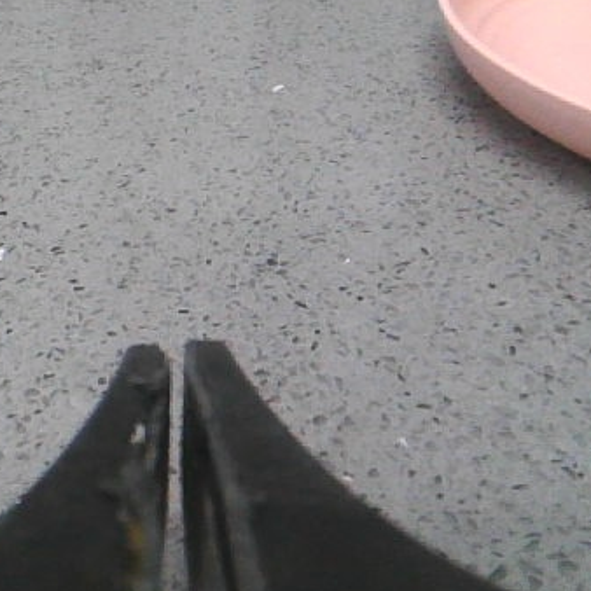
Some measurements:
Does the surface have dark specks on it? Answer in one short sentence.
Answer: Yes, the surface is covered in dark specks.
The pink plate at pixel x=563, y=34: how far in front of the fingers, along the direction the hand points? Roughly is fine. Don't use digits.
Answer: Nine inches.
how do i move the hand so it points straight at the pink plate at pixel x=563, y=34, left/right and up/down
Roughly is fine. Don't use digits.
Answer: Right: six inches; up: one inch.
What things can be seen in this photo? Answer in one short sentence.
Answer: A pink dish, a speckled grey surface and a pair of dark gripper fingers are in view.
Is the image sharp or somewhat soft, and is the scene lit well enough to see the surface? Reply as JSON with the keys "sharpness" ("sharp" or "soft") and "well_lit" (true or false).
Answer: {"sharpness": "soft", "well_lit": true}
